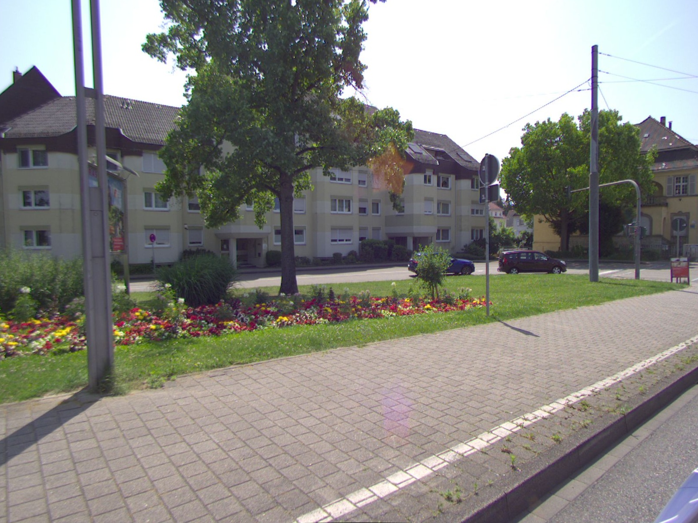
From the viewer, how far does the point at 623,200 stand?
45.6 m

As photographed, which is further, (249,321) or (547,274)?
(547,274)

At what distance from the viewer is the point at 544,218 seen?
45.5 m

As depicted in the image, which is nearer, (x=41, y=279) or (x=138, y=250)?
(x=41, y=279)

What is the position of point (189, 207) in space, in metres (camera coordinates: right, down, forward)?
(-13.08, -4.24, 35.78)

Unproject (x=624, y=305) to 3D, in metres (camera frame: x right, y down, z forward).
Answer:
(6.82, 1.05, 10.57)

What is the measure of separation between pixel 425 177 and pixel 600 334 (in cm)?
3613

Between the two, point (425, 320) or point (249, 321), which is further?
point (425, 320)

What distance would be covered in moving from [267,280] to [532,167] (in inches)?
1046

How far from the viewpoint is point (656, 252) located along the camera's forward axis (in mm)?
37531

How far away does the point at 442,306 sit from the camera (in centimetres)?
980

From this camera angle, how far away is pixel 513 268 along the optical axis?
2908cm

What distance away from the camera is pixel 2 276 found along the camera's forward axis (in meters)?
7.62

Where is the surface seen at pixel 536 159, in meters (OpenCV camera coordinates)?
(17.28, -9.08, 39.40)

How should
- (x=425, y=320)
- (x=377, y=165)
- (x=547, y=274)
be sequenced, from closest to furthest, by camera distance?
(x=425, y=320)
(x=377, y=165)
(x=547, y=274)

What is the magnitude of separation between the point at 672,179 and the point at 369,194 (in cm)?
3089

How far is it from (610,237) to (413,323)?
4081 cm

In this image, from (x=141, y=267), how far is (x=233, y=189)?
18.5 meters

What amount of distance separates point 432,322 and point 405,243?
39.6 meters

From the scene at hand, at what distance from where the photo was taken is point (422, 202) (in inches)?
1638

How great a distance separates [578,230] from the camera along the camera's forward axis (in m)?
43.6

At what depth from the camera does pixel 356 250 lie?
40.9 m

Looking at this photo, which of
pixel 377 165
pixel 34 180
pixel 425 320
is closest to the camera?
pixel 425 320
